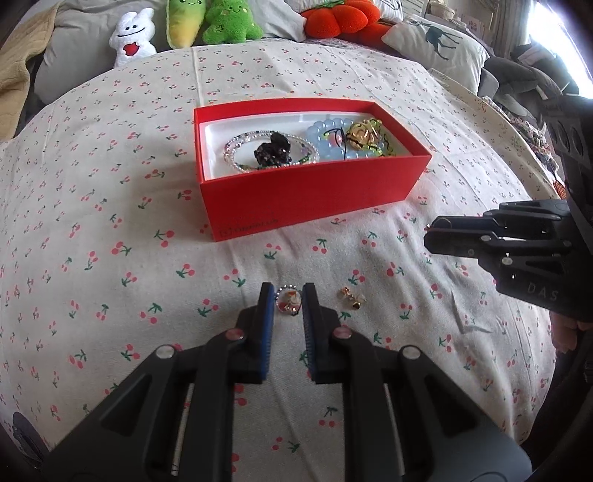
Let me know the depth of the surface at [336, 237].
=> 163 millimeters
Of the surface at [379, 197] and the surface at [253, 200], which sits deeper in the scene?
=> the surface at [379, 197]
Can you see whether the surface at [260, 148] or the surface at [288, 71] is farther from the camera?
=> the surface at [288, 71]
Judging from the image, how far is the surface at [253, 200] from the surface at [429, 93]?
=> 541 millimeters
does the camera sit more than 600 millimeters from the surface at [332, 52]
=> no
Is the surface at [429, 93] less than 200 millimeters from the camera?
=> no
